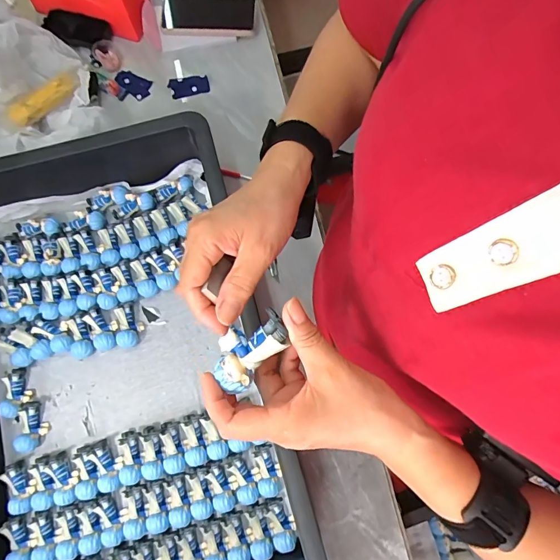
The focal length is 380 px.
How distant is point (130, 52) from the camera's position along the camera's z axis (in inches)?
23.20

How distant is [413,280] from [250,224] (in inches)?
4.43

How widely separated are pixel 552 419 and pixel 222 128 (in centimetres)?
57.7

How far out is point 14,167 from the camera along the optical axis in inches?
18.32

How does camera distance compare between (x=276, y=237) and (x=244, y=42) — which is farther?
(x=244, y=42)

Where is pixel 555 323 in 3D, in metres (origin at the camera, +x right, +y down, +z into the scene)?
(0.115, 0.018, 0.158)

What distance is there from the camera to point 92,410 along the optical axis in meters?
0.50

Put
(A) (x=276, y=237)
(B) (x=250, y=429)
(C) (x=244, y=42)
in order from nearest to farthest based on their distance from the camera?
(B) (x=250, y=429) → (A) (x=276, y=237) → (C) (x=244, y=42)

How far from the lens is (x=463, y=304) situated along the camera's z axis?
187mm

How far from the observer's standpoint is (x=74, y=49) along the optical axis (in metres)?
0.59

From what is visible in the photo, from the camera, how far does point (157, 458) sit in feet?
1.56

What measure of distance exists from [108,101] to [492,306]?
24.51 inches

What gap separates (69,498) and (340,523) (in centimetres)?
33.8

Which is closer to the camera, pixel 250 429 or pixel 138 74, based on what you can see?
pixel 250 429

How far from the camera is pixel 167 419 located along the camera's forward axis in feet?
1.65

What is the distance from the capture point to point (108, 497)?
0.47 m

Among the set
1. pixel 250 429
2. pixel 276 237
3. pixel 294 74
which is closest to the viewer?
pixel 250 429

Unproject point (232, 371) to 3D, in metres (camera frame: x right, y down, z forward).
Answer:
(-0.031, 0.060, 0.249)

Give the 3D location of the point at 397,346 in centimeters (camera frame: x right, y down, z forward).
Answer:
(7.8, 4.4, 25.1)

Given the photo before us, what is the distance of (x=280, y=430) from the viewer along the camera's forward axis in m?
0.23

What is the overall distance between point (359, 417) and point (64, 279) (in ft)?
1.52

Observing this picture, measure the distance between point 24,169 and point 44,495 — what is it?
1.332ft

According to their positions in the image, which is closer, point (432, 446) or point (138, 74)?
point (432, 446)
